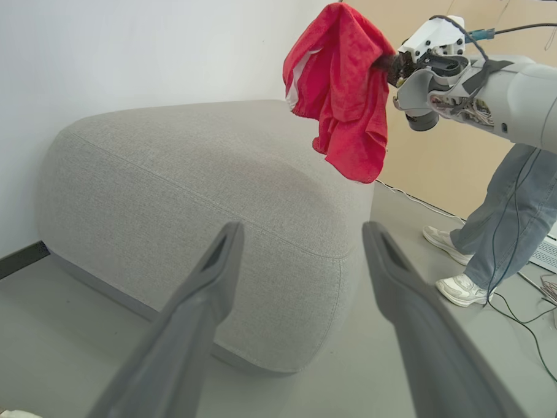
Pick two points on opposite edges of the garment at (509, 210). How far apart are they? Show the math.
Real span ≈ 25.7 cm
Endpoints: (486, 193), (545, 236)
Span in pixels = √((545 - 486)² + (236 - 193)²) = 73 px
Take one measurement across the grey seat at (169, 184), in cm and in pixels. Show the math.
Real span ≈ 51.5 cm
Endpoints: (66, 128), (355, 286)
Span in pixels = √((355 - 66)² + (286 - 128)²) = 329 px
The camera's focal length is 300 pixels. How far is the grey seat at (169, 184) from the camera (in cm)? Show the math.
Distance = focal length × real span / span in pixels = 300 × 51.5 / 329 = 47.0 cm
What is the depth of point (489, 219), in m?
1.12
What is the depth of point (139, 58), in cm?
60.1
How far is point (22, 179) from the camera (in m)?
0.50
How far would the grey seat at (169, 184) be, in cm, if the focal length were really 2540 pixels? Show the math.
Distance = focal length × real span / span in pixels = 2540 × 51.5 / 329 = 397.6 cm
